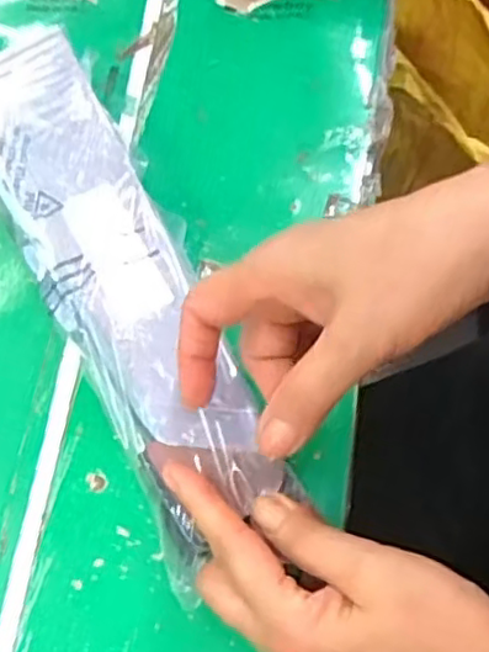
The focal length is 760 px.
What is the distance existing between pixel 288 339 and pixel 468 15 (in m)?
0.55

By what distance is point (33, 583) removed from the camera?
1.195 feet

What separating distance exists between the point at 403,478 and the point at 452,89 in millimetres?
541

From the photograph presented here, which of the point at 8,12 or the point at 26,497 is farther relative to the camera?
the point at 8,12

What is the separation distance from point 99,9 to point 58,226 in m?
0.21

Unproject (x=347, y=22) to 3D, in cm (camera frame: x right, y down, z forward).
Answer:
(6.6, -19.2, 52.7)

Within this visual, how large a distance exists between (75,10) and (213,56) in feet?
0.32

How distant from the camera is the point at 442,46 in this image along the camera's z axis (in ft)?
2.67

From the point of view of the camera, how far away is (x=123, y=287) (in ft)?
1.25

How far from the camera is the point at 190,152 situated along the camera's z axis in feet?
1.61

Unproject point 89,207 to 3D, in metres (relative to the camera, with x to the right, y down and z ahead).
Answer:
(-0.081, -0.060, 0.406)

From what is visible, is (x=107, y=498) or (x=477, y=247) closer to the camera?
(x=477, y=247)

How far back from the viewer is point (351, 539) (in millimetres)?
304

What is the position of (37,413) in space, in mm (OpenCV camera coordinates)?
(-113, 48, 407)

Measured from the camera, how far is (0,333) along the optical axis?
0.43 meters

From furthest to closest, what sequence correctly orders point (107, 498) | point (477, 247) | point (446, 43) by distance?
point (446, 43) → point (107, 498) → point (477, 247)

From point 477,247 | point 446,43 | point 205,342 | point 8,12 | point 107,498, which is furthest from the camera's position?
point 446,43

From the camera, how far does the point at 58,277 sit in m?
0.39

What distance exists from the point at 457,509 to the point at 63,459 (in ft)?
0.74

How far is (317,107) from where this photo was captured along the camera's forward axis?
50.2 cm

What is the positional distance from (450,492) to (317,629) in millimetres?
181

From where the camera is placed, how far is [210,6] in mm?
528

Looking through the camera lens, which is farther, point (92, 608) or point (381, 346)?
point (92, 608)
